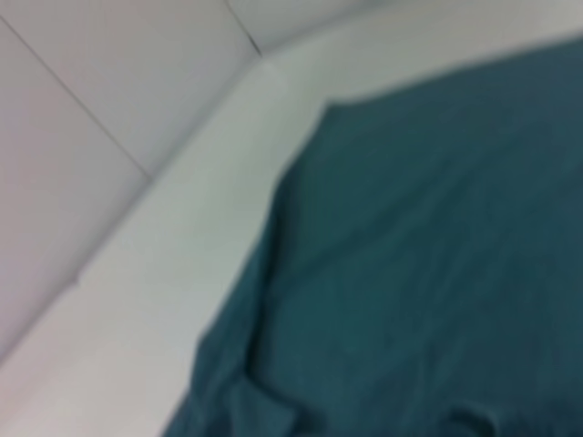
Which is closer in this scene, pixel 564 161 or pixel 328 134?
pixel 564 161

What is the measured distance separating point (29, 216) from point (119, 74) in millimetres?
280

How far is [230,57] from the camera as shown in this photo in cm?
109.4

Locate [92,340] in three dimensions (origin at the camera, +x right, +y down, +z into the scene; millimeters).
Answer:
(-227, 134, 617)

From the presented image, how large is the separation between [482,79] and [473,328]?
309mm

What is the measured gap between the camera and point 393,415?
316mm

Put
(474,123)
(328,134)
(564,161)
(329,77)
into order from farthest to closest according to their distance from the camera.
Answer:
(329,77) → (328,134) → (474,123) → (564,161)

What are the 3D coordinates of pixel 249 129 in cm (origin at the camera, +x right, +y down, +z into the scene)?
(-7.4, -13.8, 84.3)

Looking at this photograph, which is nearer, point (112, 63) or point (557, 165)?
point (557, 165)

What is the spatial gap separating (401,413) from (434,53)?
0.484 metres

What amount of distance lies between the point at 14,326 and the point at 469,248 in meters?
0.630

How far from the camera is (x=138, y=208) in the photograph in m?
0.864

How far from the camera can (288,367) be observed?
15.55 inches

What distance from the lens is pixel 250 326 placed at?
454 millimetres

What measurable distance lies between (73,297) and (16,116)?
26.6cm

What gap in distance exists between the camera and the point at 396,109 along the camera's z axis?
0.606 m

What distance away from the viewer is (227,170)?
76.7cm

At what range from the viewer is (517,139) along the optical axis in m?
0.446

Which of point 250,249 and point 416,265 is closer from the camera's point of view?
point 416,265

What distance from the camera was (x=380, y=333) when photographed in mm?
369

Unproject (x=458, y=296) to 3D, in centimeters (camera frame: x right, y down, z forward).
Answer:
(10.4, 4.9, 35.6)

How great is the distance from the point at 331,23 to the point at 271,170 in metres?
0.456

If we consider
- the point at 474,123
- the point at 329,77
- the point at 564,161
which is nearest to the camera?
the point at 564,161
